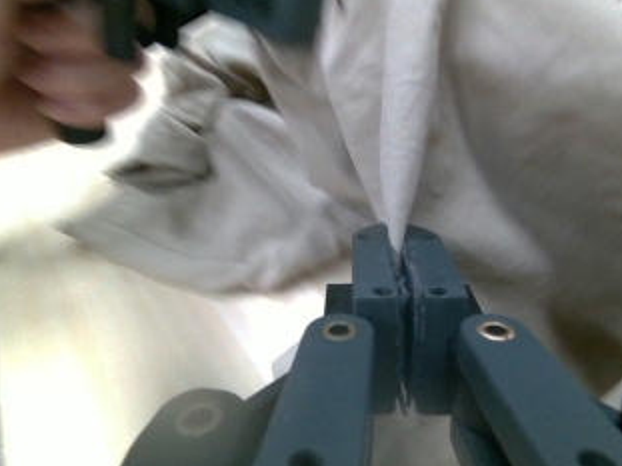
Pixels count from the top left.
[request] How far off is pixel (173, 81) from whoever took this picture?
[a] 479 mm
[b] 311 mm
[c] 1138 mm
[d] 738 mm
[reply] [b] 311 mm
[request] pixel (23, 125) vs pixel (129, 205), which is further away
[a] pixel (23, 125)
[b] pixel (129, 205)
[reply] [b] pixel (129, 205)
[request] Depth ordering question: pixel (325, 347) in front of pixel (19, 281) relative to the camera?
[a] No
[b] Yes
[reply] [b] Yes
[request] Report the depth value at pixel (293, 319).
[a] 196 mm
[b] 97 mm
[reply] [a] 196 mm
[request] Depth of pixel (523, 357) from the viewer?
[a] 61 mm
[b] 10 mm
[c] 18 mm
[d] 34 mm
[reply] [a] 61 mm
